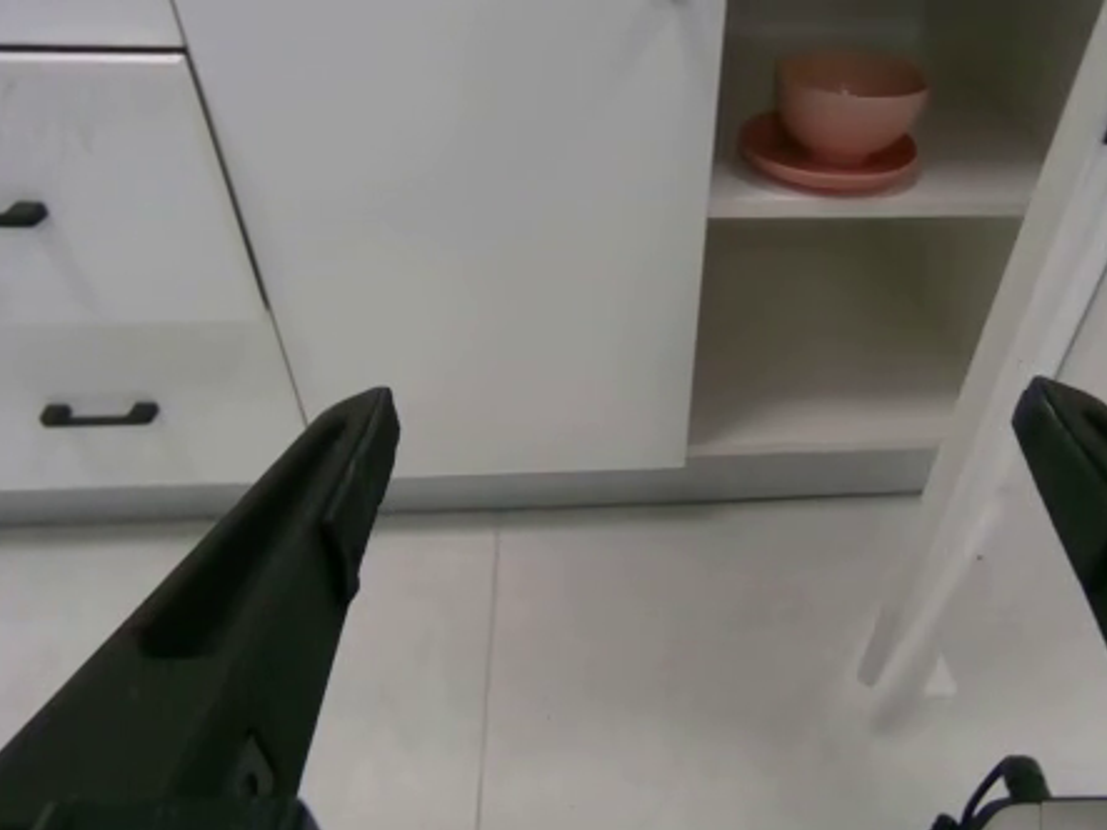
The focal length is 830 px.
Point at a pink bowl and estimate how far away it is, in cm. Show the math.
Location: (860, 103)
Edge pixels: (780, 107), (923, 107)
Apparent span = 923 - 780 = 143 px
Physical span: about 12.7 cm
Distance from the camera = focal length * physical span / apparent span = 830 * 12.7 / 143 = 73.7 cm
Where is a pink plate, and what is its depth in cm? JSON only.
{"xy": [770, 151], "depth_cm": 76.8}
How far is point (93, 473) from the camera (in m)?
0.846
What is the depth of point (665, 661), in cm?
84.7
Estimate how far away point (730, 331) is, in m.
1.043
